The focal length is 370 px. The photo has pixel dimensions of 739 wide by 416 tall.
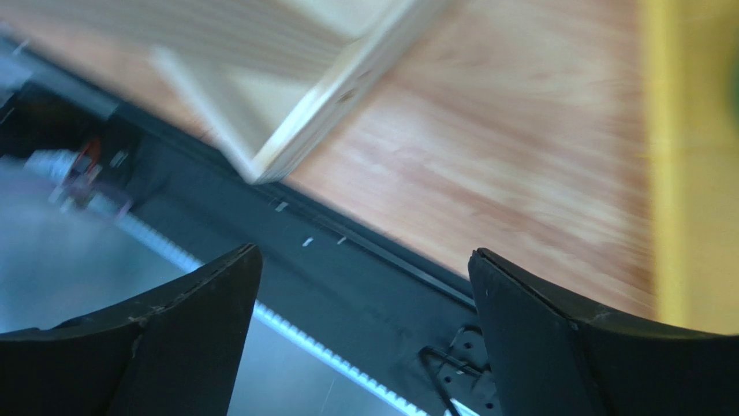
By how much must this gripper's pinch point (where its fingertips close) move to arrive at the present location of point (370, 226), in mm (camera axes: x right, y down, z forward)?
(6, 1, 200)

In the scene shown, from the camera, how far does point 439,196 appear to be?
1.053 ft

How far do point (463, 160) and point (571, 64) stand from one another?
0.338 ft

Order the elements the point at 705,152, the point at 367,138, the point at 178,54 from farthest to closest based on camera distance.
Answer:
the point at 367,138, the point at 705,152, the point at 178,54

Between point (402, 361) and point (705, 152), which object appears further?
point (402, 361)

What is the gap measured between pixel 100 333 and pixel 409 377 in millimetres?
339

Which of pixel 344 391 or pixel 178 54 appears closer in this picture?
pixel 178 54

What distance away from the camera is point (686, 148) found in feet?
0.826

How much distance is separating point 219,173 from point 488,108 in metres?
0.281

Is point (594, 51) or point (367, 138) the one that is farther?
point (367, 138)

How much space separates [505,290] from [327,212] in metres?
0.269

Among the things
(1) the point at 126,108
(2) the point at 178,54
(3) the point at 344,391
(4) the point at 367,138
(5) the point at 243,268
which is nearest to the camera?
(5) the point at 243,268

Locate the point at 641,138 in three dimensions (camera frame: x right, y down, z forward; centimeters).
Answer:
(19.6, -4.8, 26.0)

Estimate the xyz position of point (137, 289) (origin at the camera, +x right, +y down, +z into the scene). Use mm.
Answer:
(-296, 108, 482)

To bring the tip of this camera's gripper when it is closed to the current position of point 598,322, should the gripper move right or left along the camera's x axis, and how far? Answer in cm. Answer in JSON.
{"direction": "right", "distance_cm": 4.5}

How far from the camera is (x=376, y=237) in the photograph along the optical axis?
0.350 meters

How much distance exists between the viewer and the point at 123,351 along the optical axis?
6.6cm

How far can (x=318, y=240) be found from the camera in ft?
1.214

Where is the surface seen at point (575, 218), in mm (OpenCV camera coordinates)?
(162, 9, 285)

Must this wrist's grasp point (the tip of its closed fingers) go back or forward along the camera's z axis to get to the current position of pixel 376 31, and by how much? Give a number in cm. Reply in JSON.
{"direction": "forward", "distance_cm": 11.4}

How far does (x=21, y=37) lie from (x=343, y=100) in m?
0.489

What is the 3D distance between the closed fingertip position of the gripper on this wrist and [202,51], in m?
0.128

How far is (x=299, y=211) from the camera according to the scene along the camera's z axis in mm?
375

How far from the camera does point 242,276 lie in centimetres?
12.7

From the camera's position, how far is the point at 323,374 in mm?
395

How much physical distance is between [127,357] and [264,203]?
1.073ft

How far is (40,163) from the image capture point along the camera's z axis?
0.509 m
